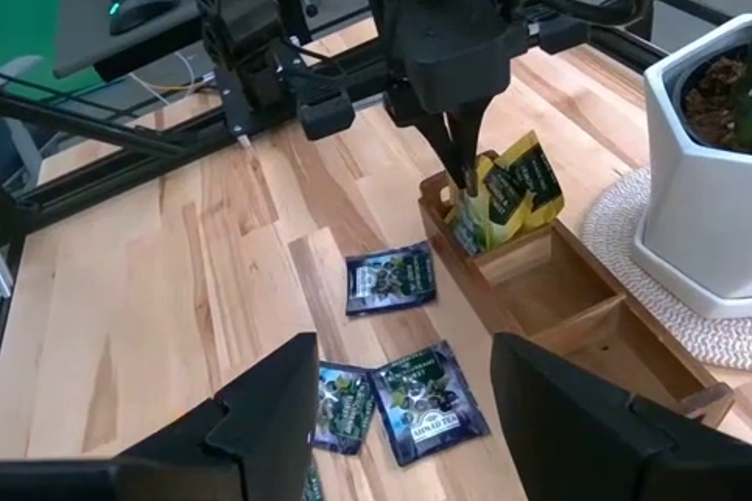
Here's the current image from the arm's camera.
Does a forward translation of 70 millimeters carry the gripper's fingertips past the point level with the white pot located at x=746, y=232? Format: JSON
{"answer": false}

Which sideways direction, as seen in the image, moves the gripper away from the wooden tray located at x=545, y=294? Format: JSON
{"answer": "left"}

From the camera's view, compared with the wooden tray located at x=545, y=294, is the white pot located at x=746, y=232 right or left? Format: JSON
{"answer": "right"}

